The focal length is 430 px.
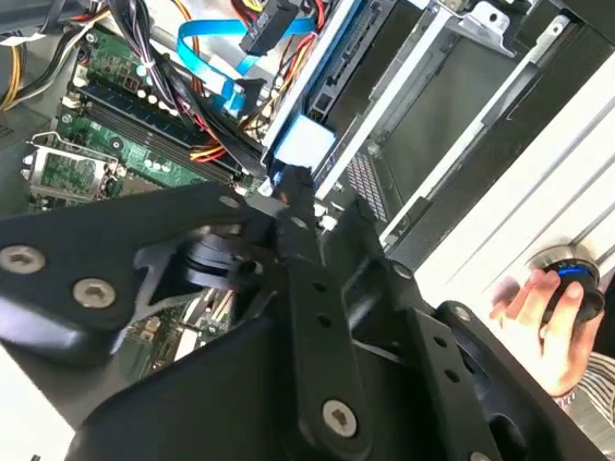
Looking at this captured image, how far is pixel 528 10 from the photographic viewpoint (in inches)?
7.05

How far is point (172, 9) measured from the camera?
0.321m

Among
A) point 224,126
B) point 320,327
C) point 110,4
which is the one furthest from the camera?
point 224,126

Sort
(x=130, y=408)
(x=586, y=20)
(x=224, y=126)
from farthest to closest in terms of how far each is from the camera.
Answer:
(x=224, y=126) → (x=586, y=20) → (x=130, y=408)

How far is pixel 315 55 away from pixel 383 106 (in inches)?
1.60

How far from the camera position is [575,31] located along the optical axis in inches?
7.02

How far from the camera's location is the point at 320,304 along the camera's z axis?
86mm

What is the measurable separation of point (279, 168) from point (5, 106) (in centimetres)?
25.9

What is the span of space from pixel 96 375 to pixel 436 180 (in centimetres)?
18.6

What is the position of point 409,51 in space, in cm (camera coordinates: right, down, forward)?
(4.7, -8.3, 20.0)

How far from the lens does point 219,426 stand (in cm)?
6.0

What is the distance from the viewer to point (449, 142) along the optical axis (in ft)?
0.869

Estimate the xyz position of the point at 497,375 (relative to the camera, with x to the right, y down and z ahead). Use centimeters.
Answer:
(4.4, 3.4, 10.1)

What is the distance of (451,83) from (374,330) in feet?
0.787

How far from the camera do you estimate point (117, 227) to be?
0.273ft

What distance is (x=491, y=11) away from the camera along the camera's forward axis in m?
0.186

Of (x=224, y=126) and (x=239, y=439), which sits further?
(x=224, y=126)

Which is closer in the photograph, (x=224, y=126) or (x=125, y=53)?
(x=224, y=126)

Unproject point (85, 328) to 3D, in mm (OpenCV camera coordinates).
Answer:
(-32, 14, 61)

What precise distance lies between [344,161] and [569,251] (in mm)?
323

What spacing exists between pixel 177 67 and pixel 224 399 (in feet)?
1.086

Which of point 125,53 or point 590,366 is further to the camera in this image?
point 590,366

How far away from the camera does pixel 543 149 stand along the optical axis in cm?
38.8
